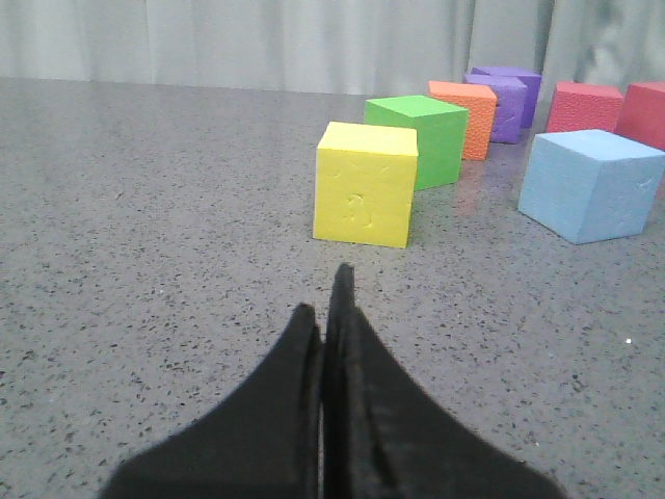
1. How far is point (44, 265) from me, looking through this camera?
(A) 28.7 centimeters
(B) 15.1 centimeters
(A)
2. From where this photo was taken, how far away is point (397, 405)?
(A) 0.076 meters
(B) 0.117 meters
(A)
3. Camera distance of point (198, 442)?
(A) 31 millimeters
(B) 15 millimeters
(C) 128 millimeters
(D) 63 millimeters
(D)
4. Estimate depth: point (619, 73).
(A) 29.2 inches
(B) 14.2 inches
(A)
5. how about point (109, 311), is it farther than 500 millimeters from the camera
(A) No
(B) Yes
(A)
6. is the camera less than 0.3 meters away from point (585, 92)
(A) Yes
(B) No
(B)
